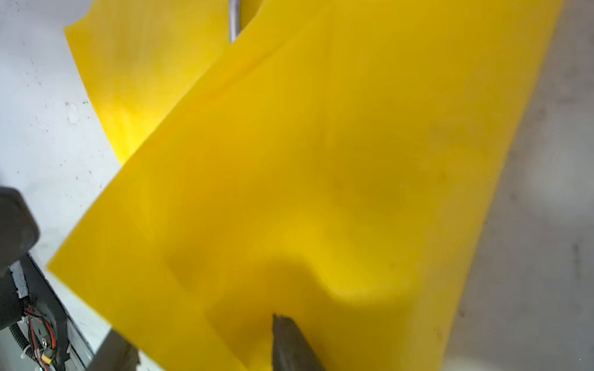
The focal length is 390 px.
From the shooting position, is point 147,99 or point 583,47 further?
point 147,99

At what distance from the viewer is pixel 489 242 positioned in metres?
0.098

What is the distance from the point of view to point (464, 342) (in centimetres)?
10.9

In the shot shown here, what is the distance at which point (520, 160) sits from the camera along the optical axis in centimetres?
8.9

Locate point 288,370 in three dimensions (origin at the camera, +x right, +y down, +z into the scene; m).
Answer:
(-0.003, 0.032, 0.083)

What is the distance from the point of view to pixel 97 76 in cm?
16.3

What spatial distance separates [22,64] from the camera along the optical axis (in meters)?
0.247

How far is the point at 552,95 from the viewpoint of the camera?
8.2cm

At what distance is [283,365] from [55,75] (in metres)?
0.217

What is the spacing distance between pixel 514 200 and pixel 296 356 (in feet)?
0.171

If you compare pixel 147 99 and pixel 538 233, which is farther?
pixel 147 99

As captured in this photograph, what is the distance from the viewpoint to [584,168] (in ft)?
0.275

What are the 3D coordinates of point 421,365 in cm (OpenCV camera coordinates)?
(2.7, 3.9, 11.2)

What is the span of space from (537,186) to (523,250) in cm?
1.3

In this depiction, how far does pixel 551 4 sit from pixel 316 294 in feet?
0.246

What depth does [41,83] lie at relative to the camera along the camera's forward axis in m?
0.230

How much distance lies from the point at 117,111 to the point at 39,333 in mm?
313

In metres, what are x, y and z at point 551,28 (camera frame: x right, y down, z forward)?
(0.043, -0.026, 0.077)

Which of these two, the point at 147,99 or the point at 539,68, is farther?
the point at 147,99

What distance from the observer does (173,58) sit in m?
0.136

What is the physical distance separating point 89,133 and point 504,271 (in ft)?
0.643
